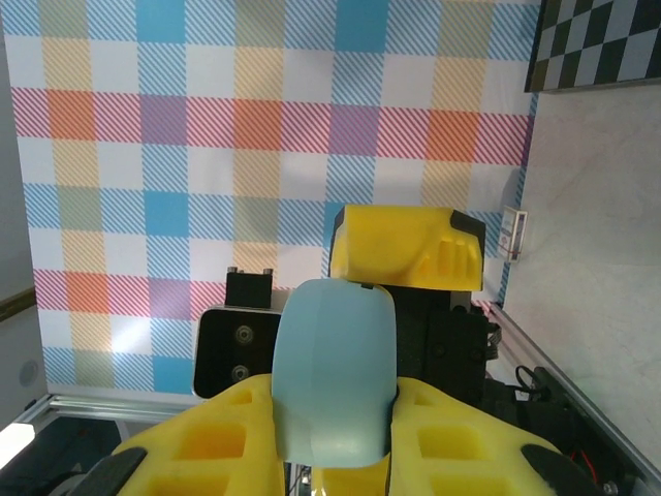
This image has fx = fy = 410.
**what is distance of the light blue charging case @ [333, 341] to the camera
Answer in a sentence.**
The depth is 90 mm.

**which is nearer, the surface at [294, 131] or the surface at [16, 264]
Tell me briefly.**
The surface at [294, 131], it seems.

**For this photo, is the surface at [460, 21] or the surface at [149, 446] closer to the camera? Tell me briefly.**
The surface at [149, 446], I think.

